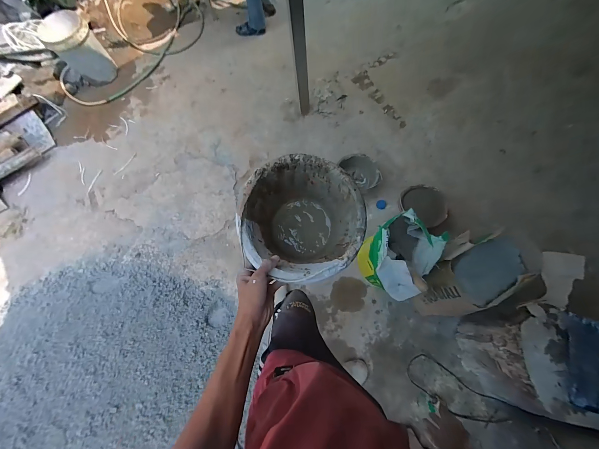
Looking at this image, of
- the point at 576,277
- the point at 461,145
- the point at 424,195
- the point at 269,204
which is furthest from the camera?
the point at 461,145

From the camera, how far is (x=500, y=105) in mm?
1637

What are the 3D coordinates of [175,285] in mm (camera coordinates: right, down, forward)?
(-699, 345, 1417)

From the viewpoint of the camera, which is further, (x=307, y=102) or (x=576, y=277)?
(x=307, y=102)

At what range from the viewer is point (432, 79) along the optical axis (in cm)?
178.2

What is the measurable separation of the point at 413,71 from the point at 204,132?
1605 millimetres

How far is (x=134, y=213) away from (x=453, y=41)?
2362mm

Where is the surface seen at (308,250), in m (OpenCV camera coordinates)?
(0.024, 0.066, 0.636)

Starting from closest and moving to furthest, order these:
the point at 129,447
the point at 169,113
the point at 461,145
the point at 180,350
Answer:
the point at 129,447 < the point at 180,350 < the point at 461,145 < the point at 169,113

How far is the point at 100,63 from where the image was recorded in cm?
180.3

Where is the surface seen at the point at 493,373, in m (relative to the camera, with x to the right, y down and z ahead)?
(0.809, 0.622, 1.051)

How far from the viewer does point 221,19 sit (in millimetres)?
2004

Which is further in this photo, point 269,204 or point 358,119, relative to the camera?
point 358,119

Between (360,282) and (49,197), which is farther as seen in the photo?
(49,197)

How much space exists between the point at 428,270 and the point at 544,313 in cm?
43.0

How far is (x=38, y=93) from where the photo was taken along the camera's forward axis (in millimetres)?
1742

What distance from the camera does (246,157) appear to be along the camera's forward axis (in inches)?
63.95

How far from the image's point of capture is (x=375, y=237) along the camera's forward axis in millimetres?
1012

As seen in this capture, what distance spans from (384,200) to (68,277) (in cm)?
190.2

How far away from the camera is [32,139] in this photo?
1.65 meters

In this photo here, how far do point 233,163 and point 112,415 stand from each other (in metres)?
1.33

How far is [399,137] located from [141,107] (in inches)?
72.78

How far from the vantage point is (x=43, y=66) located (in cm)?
182.5
